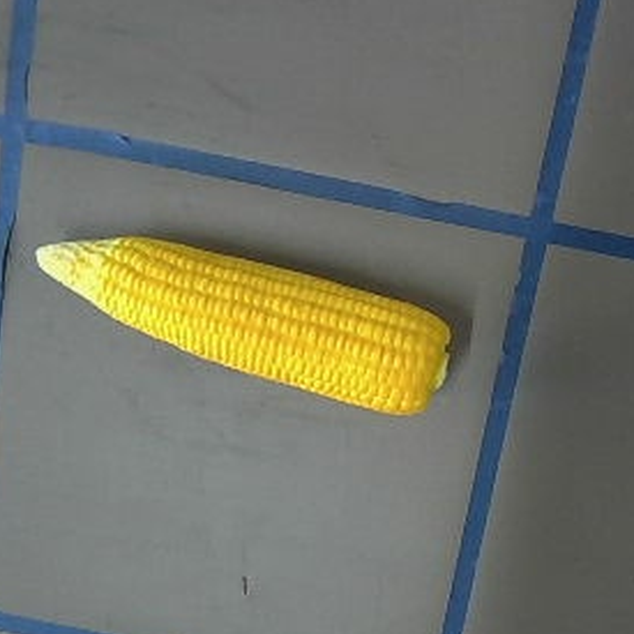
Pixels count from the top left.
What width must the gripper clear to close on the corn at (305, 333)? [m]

0.045

